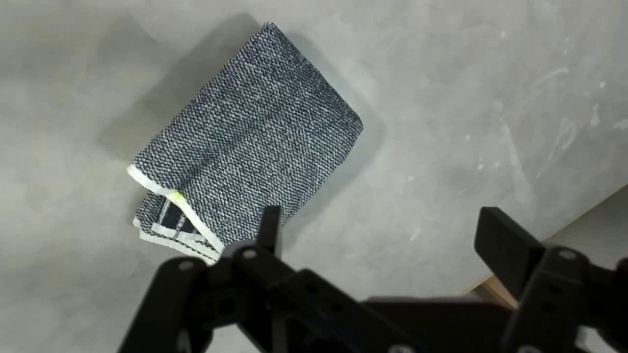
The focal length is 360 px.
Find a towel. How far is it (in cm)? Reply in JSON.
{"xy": [251, 147], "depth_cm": 31.9}
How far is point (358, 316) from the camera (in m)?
0.080
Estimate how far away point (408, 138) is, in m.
0.445
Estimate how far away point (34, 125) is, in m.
0.315
